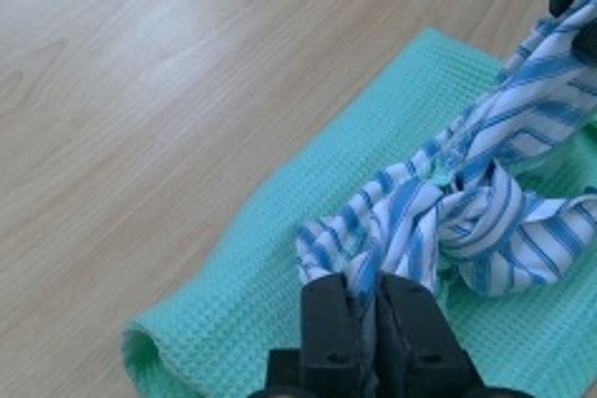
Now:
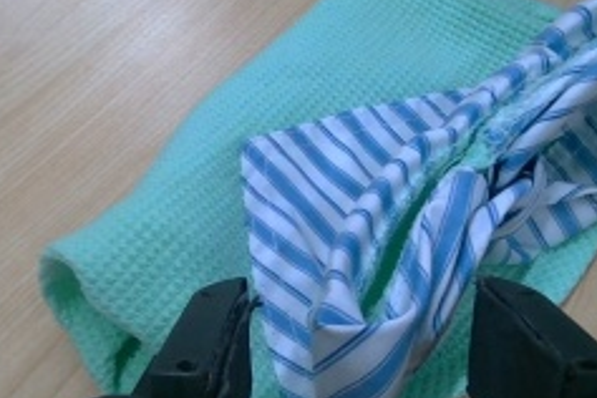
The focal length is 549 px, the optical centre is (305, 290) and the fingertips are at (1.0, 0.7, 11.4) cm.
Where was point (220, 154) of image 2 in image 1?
[278, 238]
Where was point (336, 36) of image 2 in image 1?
[383, 125]
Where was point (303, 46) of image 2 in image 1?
[349, 135]
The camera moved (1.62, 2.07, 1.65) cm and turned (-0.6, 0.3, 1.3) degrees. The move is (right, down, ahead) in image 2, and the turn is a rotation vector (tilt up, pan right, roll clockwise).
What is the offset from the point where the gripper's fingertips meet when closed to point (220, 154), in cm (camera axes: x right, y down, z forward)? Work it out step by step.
Match in image 1: (278, 238)
Lens distortion: small
Corrected for the turn = (278, 238) rotated by (0.6, -0.3, -1.3) degrees = (274, 233)
Shift in y = 233 - 154 = 79 px
Pixels from centre = 233 - 290 = -57 px
Depth = (focal length * move down - pixels from centre * move ahead) / shift = (549 * 2.07 - (-57) * 1.65) / 79 = (1136.43 - (-94.05)) / 79 = 1230.48 / 79 = 15.6 cm
Right of the camera = (x - centre x) * depth / focal length = (220 - 305) * 15.6 / 549 = -2.4 cm
Down from the camera = (y - centre y) * depth / focal length = (154 - 290) * 15.6 / 549 = -3.9 cm
From the fingertips = (right, down, depth) - fingertips = (-2.4, -3.9, 15.6) - (1.0, 0.7, 11.4) = (-3.4, -4.6, 4.2) cm
Between the fingers? no
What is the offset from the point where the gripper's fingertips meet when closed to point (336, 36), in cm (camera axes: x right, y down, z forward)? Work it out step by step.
Match in image 1: (383, 125)
Lens distortion: small
Corrected for the turn = (383, 125) rotated by (0.6, -0.3, -1.3) degrees = (376, 117)
Shift in y = 117 - 36 = 81 px
Pixels from centre = 117 - 290 = -173 px
Depth = (focal length * move down - pixels from centre * move ahead) / shift = (549 * 2.07 - (-173) * 1.65) / 81 = (1136.43 - (-285.45)) / 81 = 1421.88 / 81 = 17.6 cm
Right of the camera = (x - centre x) * depth / focal length = (336 - 305) * 17.6 / 549 = 1.0 cm
Down from the camera = (y - centre y) * depth / focal length = (36 - 290) * 17.6 / 549 = -8.1 cm
From the fingertips = (right, down, depth) - fingertips = (1.0, -8.1, 17.6) - (1.0, 0.7, 11.4) = (0.0, -8.8, 6.2) cm
Between the fingers? no
